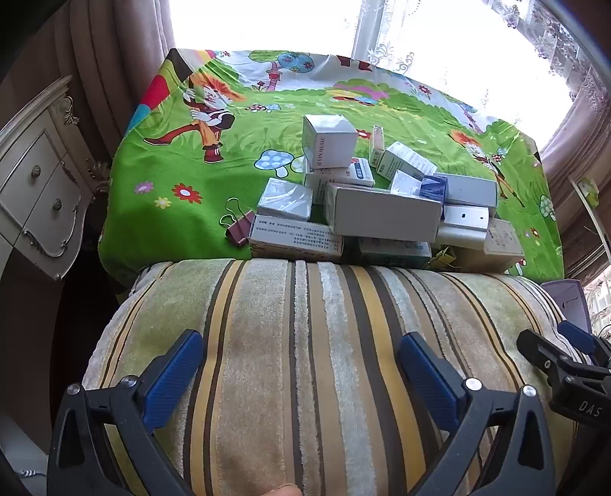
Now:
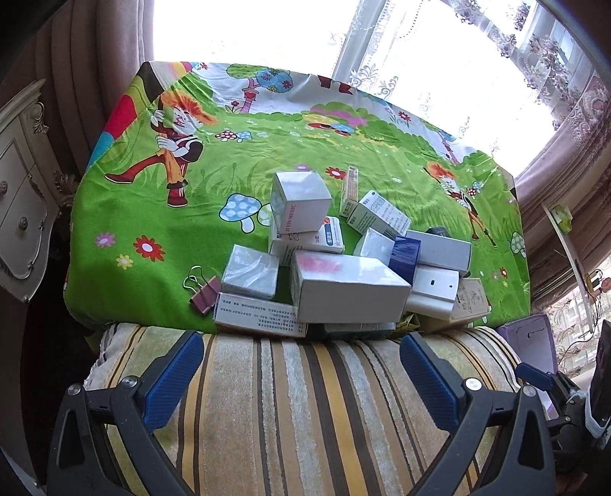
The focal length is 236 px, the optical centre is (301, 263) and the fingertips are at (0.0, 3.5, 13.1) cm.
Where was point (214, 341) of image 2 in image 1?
[248, 261]
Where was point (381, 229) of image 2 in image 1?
[409, 173]
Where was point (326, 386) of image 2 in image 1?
[363, 292]
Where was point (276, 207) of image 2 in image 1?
[307, 154]
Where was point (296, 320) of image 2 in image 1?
[331, 237]
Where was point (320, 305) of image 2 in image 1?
[354, 216]
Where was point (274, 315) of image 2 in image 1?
[309, 233]
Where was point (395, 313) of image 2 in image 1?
[429, 232]
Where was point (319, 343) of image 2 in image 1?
[355, 265]
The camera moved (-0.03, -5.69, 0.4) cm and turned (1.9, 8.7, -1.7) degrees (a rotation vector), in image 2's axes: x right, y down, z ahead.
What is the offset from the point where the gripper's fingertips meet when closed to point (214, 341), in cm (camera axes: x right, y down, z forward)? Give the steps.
Same point in image 1: (248, 261)
Lens distortion: too large to triangulate
Depth by eye ≈ 16.5 cm
Right of the camera ≈ -6.6 cm
Down from the camera ≈ 5.9 cm
Offset = (right, down, depth) − fingertips = (-6.6, 5.9, 16.5) − (0.0, 3.5, 13.1) = (-6.6, 2.4, 3.4) cm
Between the fingers? no
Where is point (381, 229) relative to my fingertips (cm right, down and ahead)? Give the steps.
Same point in image 1: (409, 173)
Lens distortion: too large to triangulate
Depth by eye ≈ 27.0 cm
Right of the camera ≈ 9.7 cm
Down from the camera ≈ -4.1 cm
Offset = (right, down, depth) − fingertips = (9.7, -4.1, 27.0) − (0.0, 3.5, 13.1) = (9.7, -7.6, 13.9) cm
Between the fingers? no
